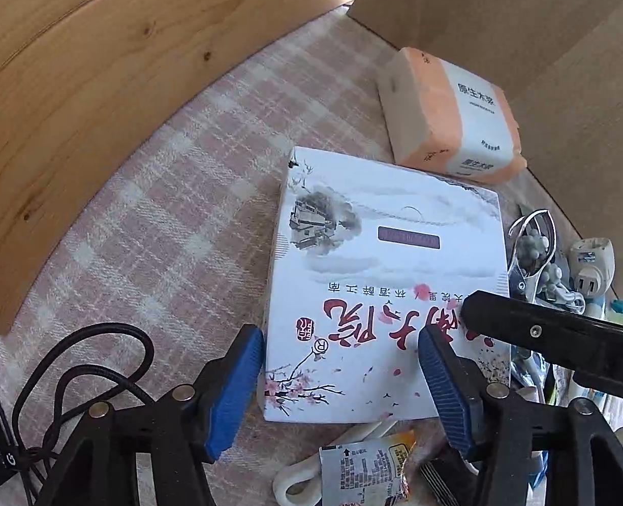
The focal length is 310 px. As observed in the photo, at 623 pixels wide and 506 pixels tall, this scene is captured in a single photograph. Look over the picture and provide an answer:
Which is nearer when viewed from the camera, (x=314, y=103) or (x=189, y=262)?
(x=189, y=262)

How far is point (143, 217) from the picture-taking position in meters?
0.13

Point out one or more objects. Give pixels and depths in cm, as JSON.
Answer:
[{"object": "checked cloth", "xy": [154, 228], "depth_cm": 13.5}, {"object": "white box", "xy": [388, 279], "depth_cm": 12.6}]

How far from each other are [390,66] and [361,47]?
0.06 meters

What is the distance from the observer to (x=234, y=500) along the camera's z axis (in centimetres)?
11.1

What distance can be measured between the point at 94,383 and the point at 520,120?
355 millimetres

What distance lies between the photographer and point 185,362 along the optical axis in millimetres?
125

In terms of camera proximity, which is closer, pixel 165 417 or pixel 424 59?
pixel 165 417

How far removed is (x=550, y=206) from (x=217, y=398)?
1.083ft

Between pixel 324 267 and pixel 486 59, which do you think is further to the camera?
pixel 486 59

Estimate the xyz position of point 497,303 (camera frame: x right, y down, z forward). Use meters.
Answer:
(0.077, 0.022, 0.113)

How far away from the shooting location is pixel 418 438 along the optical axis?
0.14 meters

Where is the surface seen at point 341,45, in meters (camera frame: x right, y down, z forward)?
(0.020, -0.164, 0.207)

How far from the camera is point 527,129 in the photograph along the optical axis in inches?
8.64

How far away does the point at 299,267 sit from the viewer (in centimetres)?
12.2

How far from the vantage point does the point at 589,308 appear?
208mm

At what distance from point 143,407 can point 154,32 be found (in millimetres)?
143

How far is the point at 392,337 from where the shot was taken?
0.395 feet
